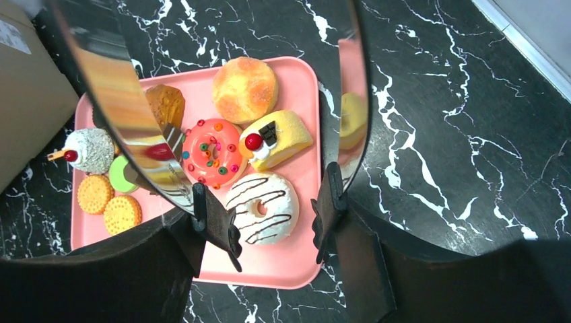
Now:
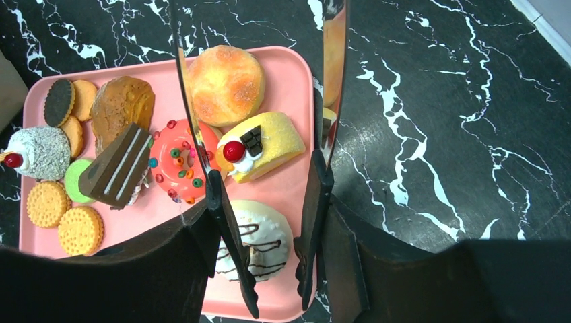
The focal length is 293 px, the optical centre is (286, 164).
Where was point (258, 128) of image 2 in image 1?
[273, 123]
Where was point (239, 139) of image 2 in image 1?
[257, 132]
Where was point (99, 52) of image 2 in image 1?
[137, 65]
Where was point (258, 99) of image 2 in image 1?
[273, 100]
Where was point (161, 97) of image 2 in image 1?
[190, 102]
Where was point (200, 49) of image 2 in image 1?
[223, 60]
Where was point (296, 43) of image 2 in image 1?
[304, 53]
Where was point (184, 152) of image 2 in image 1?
[211, 146]
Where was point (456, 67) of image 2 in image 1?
[439, 70]
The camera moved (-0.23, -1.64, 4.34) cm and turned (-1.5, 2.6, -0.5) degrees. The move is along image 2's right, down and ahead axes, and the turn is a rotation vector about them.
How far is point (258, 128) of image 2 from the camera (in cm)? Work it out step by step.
In image 1: (273, 123)
Lens distortion: small
Corrected for the turn = (273, 123) rotated by (1.5, -2.6, 0.5) degrees = (260, 115)
Parallax in y = 115 - 128 = -13 px
Pixels from centre = 115 - 164 = -49 px
Depth = (focal length × move down - pixels from centre × move ahead) / parallax = (293 × (-1.64) - (-49) × 4.34) / (-13) = (-480.52 - (-212.66)) / (-13) = -267.86 / (-13) = 20.6 cm
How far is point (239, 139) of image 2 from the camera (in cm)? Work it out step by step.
In image 1: (257, 132)
Lens distortion: small
Corrected for the turn = (257, 132) rotated by (1.5, -2.6, 0.5) degrees = (244, 124)
Parallax in y = 124 - 139 = -15 px
Pixels from centre = 124 - 164 = -40 px
Depth = (focal length × move down - pixels from centre × move ahead) / parallax = (293 × (-1.64) - (-40) × 4.34) / (-15) = (-480.52 - (-173.6)) / (-15) = -306.92 / (-15) = 20.5 cm
